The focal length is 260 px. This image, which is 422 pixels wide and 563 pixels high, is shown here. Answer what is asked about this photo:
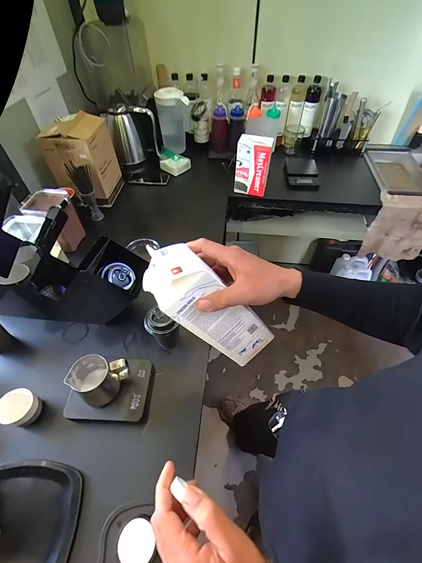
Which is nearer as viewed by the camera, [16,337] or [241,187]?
[16,337]

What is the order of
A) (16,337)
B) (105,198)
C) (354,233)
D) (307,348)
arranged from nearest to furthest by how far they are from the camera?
(16,337), (105,198), (354,233), (307,348)

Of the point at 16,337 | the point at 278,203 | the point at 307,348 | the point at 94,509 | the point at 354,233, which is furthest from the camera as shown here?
the point at 307,348

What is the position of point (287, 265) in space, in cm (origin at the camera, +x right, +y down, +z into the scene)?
(61.2, -13.2, 212.3)

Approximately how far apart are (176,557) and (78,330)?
557 mm

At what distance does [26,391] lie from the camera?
0.55 metres

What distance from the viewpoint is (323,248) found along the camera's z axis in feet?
6.19

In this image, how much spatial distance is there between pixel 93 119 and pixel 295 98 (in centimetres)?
82.1

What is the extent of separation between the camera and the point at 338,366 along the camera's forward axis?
159.0 cm

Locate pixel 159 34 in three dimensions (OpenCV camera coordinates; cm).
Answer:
(-19.7, -94.2, 101.0)

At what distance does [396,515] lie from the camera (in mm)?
200

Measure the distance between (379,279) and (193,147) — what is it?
5.040 feet

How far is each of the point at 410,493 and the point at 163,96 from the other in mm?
1293

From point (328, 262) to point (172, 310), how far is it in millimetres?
1946

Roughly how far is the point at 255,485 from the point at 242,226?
3.967 ft

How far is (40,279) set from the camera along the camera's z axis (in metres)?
0.70

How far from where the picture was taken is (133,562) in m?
0.39

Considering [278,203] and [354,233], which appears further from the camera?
[354,233]

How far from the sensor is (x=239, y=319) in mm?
365

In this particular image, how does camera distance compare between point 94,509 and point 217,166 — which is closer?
point 94,509

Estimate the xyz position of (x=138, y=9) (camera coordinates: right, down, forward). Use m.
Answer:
(-0.261, -0.986, 0.956)

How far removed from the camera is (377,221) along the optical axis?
3.535 ft

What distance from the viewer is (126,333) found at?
68.1 centimetres
